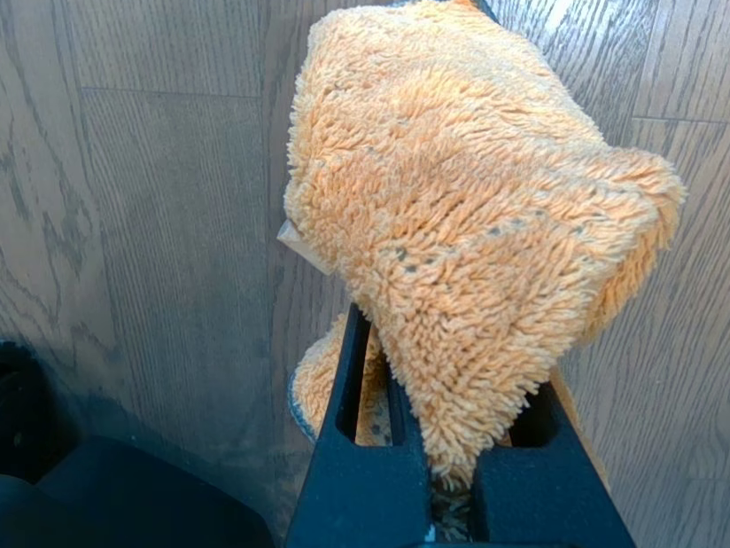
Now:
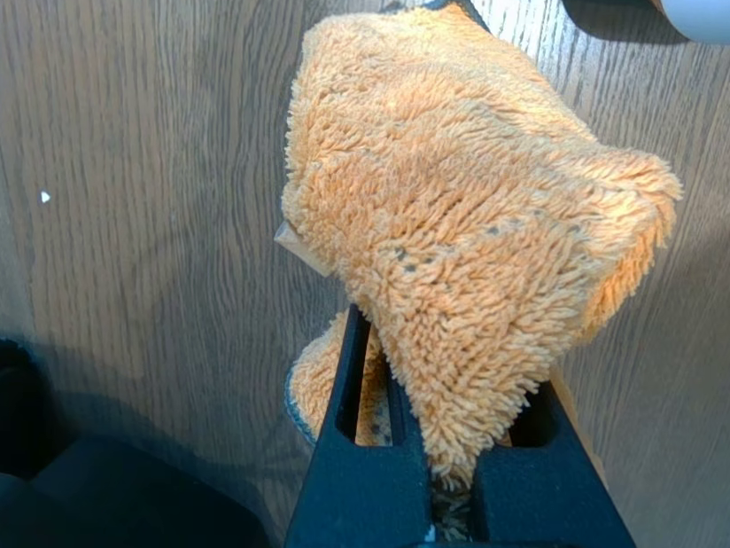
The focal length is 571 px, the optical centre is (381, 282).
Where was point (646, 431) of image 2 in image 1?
out of view
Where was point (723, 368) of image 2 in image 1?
out of view
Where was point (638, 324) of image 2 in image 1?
out of view
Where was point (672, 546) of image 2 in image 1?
out of view
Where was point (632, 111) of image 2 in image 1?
out of view
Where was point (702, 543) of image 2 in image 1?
out of view
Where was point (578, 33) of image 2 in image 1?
out of view
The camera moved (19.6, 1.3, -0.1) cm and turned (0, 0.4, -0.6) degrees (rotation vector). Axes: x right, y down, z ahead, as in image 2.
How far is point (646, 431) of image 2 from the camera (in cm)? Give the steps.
Same point in image 1: out of view, so can't triangulate
Depth by eye ≈ 49.4 cm
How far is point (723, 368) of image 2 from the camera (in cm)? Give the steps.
Same point in image 1: out of view, so can't triangulate
Depth by eye ≈ 46.6 cm
